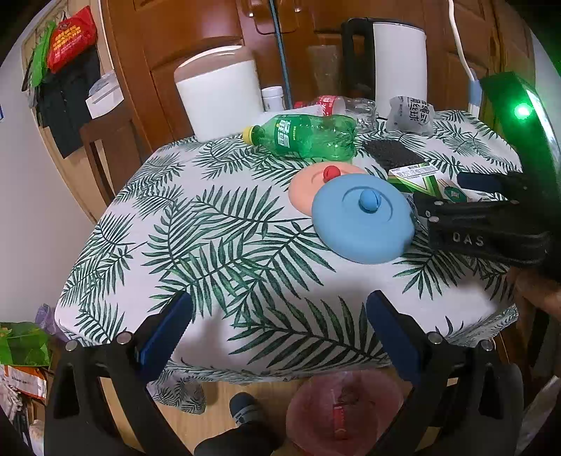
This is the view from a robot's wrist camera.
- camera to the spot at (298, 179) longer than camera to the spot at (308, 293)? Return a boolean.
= True
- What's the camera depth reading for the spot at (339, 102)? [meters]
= 0.299
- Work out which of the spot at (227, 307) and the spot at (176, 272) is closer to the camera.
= spot at (227, 307)
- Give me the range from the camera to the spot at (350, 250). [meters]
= 0.153
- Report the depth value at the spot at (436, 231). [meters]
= 0.107
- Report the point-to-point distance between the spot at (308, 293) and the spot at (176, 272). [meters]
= 0.116
